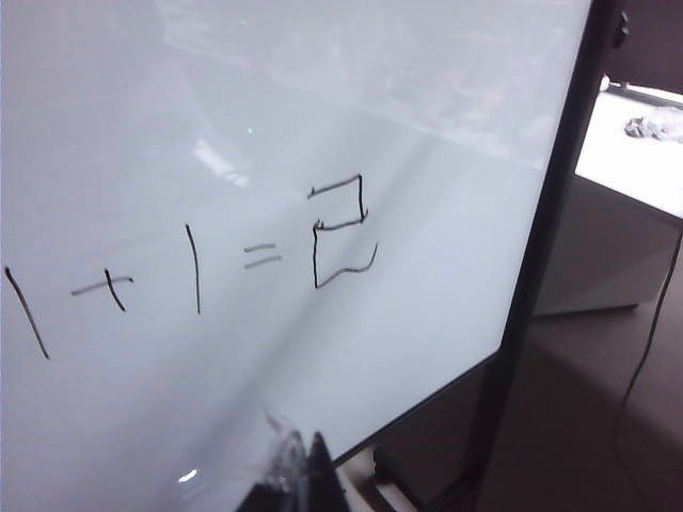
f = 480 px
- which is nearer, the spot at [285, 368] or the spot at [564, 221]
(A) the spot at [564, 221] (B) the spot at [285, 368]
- (B)
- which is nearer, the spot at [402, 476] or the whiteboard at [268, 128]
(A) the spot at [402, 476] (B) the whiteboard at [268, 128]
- (B)
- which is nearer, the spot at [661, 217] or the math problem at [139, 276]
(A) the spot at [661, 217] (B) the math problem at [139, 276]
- (B)
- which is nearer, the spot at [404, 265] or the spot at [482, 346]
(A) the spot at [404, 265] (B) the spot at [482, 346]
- (A)
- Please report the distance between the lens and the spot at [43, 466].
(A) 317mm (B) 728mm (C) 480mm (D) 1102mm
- (A)
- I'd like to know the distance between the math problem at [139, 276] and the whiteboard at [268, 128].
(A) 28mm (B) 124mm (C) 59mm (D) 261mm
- (B)
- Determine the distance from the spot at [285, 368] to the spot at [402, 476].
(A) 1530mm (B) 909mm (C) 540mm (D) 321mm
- (B)
